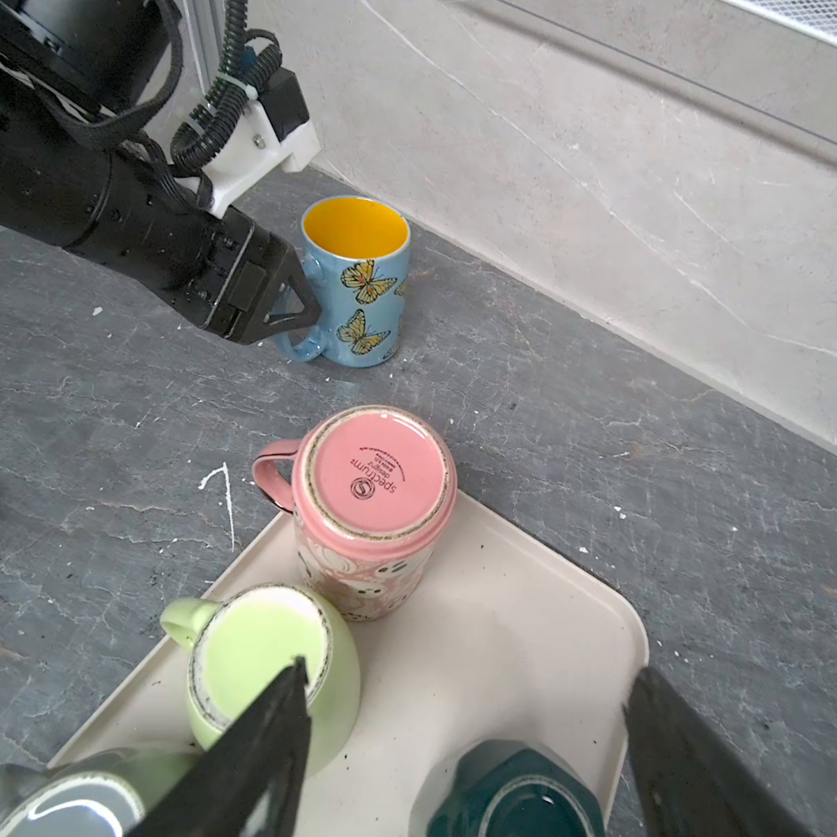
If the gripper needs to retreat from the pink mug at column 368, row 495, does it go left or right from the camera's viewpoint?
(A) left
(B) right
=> B
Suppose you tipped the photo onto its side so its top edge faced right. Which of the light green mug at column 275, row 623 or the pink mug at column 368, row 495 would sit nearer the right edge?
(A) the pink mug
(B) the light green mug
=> A
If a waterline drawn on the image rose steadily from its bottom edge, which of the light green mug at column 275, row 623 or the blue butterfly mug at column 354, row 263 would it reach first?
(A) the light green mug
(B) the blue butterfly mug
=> A
